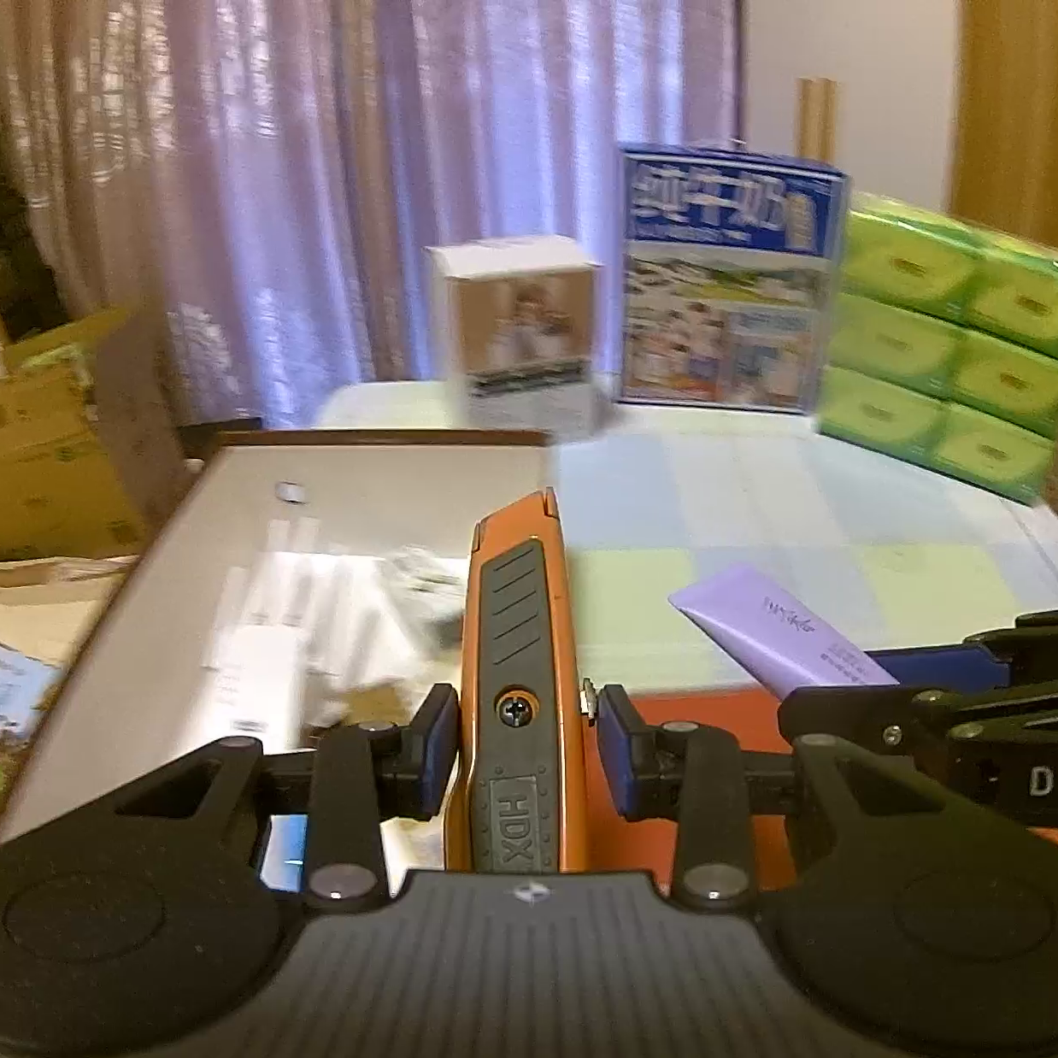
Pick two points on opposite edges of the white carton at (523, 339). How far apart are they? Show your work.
True size ≈ 13.7 cm
Edges: (442, 345), (593, 335)
Apparent size = √((593 − 442)² + (345 − 335)²) = 151 px
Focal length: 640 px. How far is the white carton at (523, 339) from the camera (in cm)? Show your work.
Distance = focal length × true size / apparent size = 640 × 13.7 / 151 = 58.1 cm
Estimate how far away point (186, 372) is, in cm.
155.0
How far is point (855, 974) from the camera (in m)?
0.043
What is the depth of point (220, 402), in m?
1.629
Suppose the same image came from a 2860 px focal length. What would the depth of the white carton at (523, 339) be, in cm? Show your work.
Distance = focal length × true size / apparent size = 2860 × 13.7 / 151 = 259.5 cm
